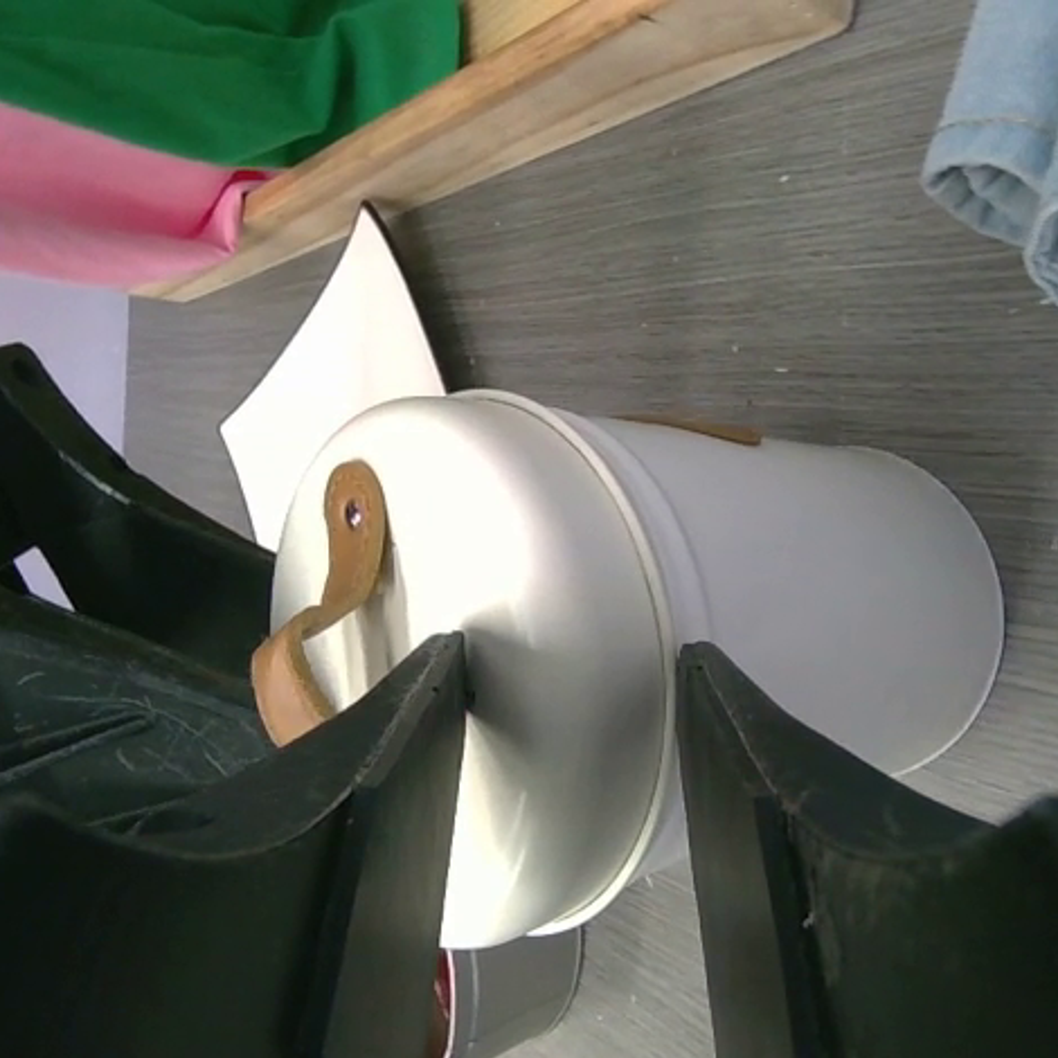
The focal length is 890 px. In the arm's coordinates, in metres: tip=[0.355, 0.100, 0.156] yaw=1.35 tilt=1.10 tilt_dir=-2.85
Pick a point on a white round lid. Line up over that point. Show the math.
White round lid: at (521, 552)
Spot straight below the gripper: (574, 656)
Gap right in the image: about 0.001 m
Gap up in the image: about 0.018 m
Image right, in the arm's axes = (cos(yaw), sin(yaw)) = (cos(1.35), sin(1.35)) = (0.219, 0.976)
Image up, in the arm's axes = (-sin(yaw), cos(yaw)) = (-0.976, 0.219)
Move = gap right * image right + gap up * image up = 0.001 * (0.219, 0.976) + 0.018 * (-0.976, 0.219) = (-0.017, 0.005) m
New position = tip + move = (0.355, 0.100) + (-0.017, 0.005) = (0.338, 0.105) m
Length of the move = sqrt((-0.017)^2 + 0.005^2) = 0.018 m
Lined up before moving (within 0.02 m)? 0.018 < 0.02, so yes
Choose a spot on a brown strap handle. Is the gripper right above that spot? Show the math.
Brown strap handle: at (296, 707)
Spot straight below the gripper: (574, 656)
Gap right in the image: about -0.035 m
Gap up in the image: about -0.009 m
Image right, in the arm's axes = (cos(yaw), sin(yaw)) = (cos(1.35), sin(1.35)) = (0.219, 0.976)
Image up, in the arm's axes = (-sin(yaw), cos(yaw)) = (-0.976, 0.219)
Move = gap right * image right + gap up * image up = -0.035 * (0.219, 0.976) + (-0.009) * (-0.976, 0.219) = (0.001, -0.036) m
New position = tip + move = (0.355, 0.100) + (0.001, -0.036) = (0.356, 0.064) m
Length of the move = sqrt(0.001^2 + (-0.036)^2) = 0.036 m
Lined up (within 0.02 m)? 0.036 >= 0.02, so no
